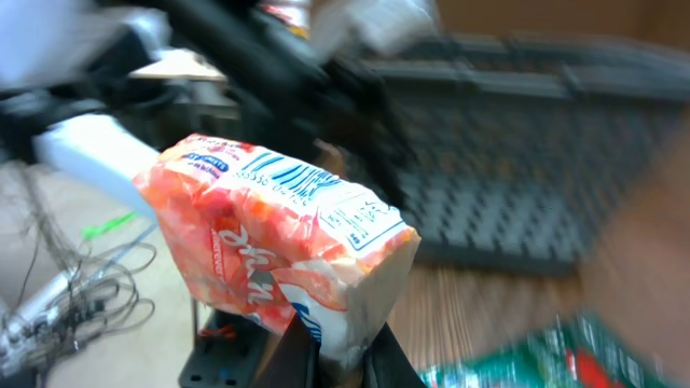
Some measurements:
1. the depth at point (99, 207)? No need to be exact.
About 62 cm.
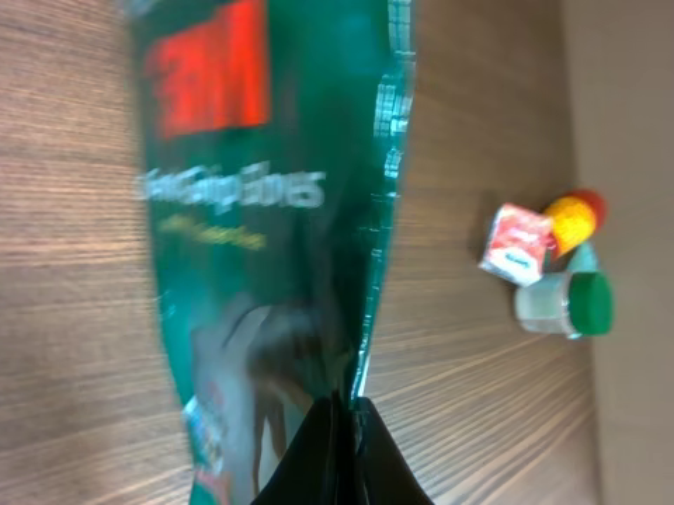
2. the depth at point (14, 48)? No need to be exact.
About 22 cm.
